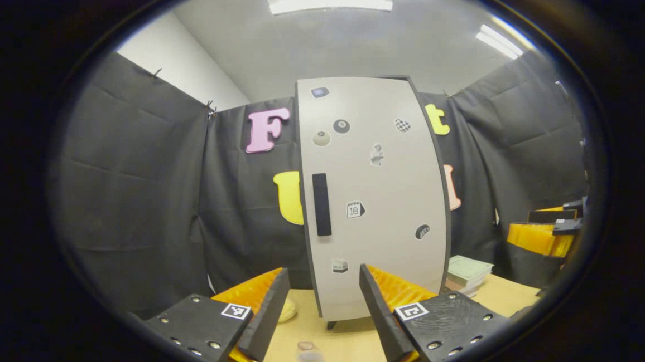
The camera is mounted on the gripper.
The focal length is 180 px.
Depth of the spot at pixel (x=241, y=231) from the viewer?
93.3 centimeters
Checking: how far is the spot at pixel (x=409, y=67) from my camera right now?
198.3 centimeters
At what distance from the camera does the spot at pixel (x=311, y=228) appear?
46.0 centimeters
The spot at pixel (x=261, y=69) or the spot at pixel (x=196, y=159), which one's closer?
The spot at pixel (x=196, y=159)
